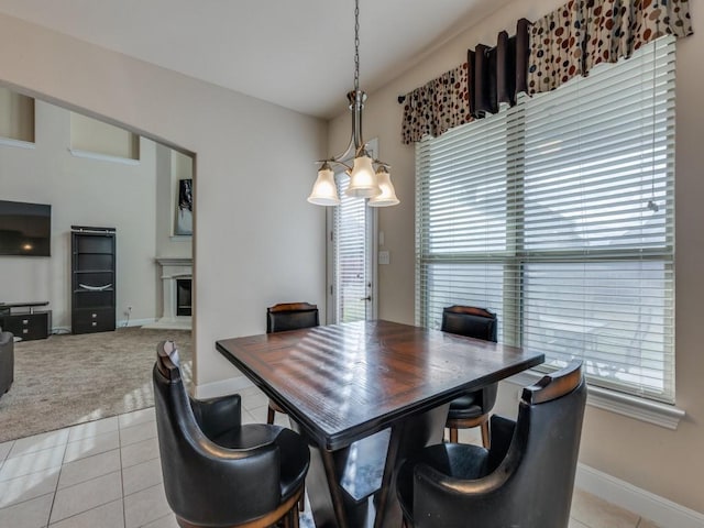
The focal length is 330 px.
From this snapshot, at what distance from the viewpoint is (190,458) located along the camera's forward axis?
965 millimetres

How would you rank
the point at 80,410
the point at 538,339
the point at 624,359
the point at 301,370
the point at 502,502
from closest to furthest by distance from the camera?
the point at 502,502 < the point at 301,370 < the point at 624,359 < the point at 538,339 < the point at 80,410

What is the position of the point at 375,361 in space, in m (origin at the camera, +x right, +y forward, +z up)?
(0.10, 1.45, -0.43)

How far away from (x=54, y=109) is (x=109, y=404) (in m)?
5.68

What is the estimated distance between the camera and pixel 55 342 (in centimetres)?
512

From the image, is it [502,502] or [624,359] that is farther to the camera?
[624,359]

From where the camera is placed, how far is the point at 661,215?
5.32ft

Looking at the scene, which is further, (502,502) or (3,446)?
(3,446)

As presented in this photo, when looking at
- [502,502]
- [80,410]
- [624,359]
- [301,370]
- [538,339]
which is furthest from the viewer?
[80,410]

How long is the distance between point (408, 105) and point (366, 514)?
9.48 feet

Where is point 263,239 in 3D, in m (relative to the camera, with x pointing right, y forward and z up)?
(-0.94, 3.47, 0.26)

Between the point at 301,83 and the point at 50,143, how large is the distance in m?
5.41

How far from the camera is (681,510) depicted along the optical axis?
153 centimetres

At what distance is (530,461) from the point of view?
84 cm

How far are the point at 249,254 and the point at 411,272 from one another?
167 cm

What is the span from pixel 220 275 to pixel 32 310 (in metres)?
4.61

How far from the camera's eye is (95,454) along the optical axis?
2.19m

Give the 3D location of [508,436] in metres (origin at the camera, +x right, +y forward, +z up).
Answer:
(0.60, 1.26, -0.66)

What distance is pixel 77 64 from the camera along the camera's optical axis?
249cm

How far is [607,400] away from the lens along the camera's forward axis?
5.80 feet

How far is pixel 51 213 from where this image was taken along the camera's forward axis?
18.7 ft

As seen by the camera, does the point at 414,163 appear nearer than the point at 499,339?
No

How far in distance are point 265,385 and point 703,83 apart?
91.2 inches
